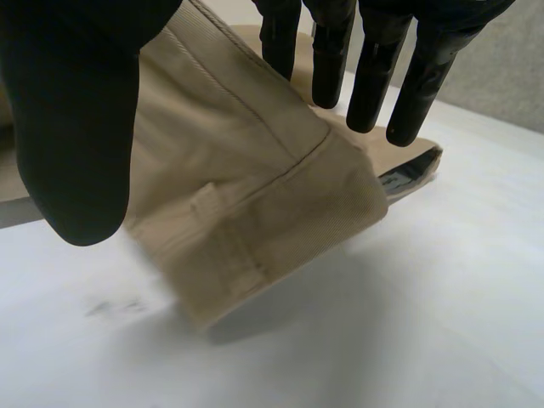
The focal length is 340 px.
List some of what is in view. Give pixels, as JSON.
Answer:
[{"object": "shorts", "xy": [255, 204]}]

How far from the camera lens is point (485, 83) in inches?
23.31

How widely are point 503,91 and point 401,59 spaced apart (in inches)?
8.09

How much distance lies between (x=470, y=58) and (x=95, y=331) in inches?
27.66

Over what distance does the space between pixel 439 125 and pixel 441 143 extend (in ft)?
0.292

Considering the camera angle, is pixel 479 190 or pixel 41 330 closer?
pixel 41 330

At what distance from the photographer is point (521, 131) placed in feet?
1.794

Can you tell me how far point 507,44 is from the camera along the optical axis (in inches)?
21.79

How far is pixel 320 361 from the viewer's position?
17.5cm

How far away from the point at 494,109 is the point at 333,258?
0.546 m

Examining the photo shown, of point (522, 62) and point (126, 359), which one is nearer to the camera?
point (126, 359)

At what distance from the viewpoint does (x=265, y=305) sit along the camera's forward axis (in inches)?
7.84

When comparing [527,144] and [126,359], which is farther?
[527,144]

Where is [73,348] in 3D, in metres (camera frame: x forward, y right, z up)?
(0.172, -0.101, -0.076)

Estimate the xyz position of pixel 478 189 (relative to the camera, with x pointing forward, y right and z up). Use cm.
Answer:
(34.0, 21.4, 1.2)

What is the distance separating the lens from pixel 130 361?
16.7cm

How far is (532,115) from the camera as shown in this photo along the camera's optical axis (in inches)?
21.77

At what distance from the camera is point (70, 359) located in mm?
167
